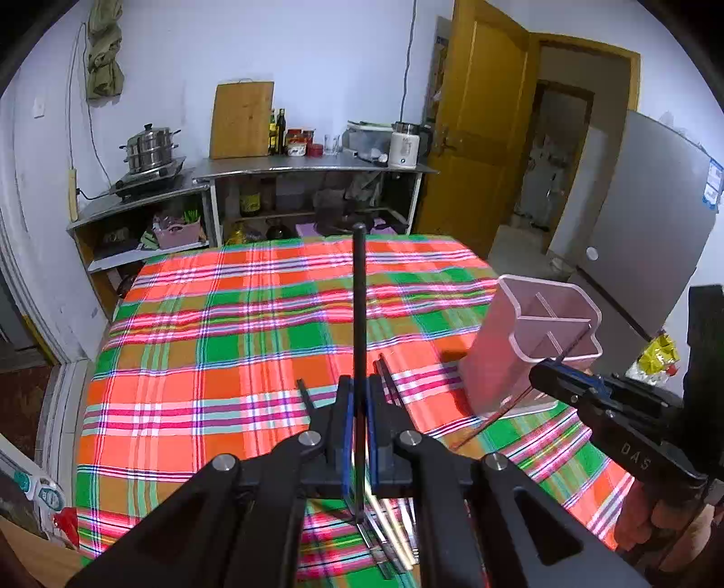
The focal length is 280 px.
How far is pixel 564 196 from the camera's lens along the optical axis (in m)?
2.150

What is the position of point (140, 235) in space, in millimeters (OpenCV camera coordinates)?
(-1029, -357, 994)

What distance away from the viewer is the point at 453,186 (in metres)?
1.500

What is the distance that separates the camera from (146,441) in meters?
0.209

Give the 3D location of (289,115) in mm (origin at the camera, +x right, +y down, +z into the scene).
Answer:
(-370, -1065, 1210)

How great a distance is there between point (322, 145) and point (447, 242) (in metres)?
1.095

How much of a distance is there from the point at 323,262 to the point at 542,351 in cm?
39.2

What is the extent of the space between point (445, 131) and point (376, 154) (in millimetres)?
416

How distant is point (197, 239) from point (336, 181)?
85.4 centimetres

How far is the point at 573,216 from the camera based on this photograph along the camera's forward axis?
209.3cm

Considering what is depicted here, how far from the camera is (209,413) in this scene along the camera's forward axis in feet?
0.834

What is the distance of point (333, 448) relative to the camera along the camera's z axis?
76mm

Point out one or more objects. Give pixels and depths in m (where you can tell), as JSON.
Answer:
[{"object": "holder", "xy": [493, 362], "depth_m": 0.270}, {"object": "yellow door", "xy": [480, 136], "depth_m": 1.321}, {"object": "grey fridge", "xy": [647, 253]}, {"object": "metal counter", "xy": [317, 165], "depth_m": 1.103}, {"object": "black chopstick", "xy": [359, 312], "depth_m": 0.102}]

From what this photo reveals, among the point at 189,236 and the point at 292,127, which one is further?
the point at 292,127

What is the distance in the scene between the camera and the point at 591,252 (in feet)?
2.718

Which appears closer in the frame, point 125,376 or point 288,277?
point 125,376

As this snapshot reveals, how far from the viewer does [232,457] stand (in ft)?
0.218

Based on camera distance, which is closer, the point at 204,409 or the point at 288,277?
the point at 204,409
